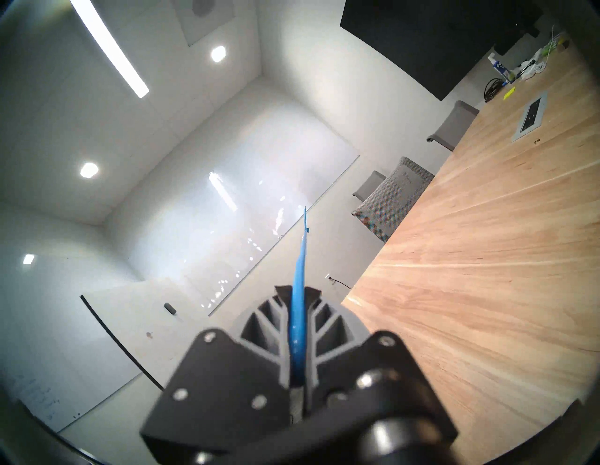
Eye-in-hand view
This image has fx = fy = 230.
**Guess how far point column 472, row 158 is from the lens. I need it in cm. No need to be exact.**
Approximately 78 cm.

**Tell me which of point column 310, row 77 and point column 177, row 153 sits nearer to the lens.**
Point column 310, row 77 is the nearer one.

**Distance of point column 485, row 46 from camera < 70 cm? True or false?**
false

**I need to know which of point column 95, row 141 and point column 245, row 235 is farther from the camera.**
My answer is point column 245, row 235.

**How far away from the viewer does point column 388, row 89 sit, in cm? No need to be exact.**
Its depth is about 185 cm.

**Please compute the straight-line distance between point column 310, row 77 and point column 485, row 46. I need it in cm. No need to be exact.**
My estimate is 188 cm.

